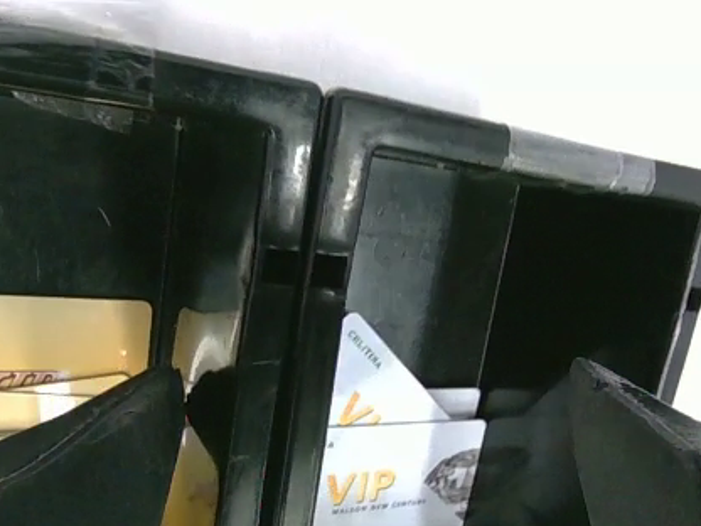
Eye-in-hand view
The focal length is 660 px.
Which is the more faraway one, the point at (265, 44) or the point at (671, 44)?
A) the point at (265, 44) B) the point at (671, 44)
B) the point at (671, 44)
What is the depth value of the point at (561, 284)?
A) 7.0 cm B) 12.2 cm C) 21.2 cm
C) 21.2 cm
How far does the camera sit from the point at (288, 525)?
A) 14.0 cm B) 23.1 cm
A) 14.0 cm
